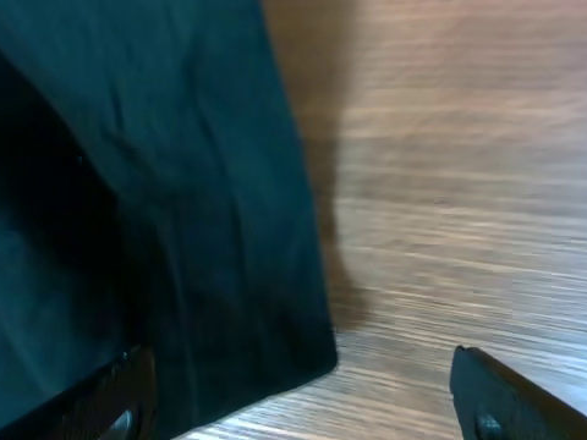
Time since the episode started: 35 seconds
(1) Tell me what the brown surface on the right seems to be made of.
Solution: It seems to be made of wood, or something with a wood-grain finish.
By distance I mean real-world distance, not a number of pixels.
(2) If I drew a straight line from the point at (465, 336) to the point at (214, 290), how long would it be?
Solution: 92mm
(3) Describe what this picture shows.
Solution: A dark teal piece of fabric lies on a brown wood-grain surface, with two dark gripper tips showing at the bottom edge.
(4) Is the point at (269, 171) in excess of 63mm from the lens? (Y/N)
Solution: Y
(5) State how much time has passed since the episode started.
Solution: 35 seconds have passed since the episode started.
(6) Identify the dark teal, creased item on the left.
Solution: It is a piece of cloth, possibly part of a garment.
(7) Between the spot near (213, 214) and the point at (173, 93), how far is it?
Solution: 45mm
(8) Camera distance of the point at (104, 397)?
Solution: 72mm
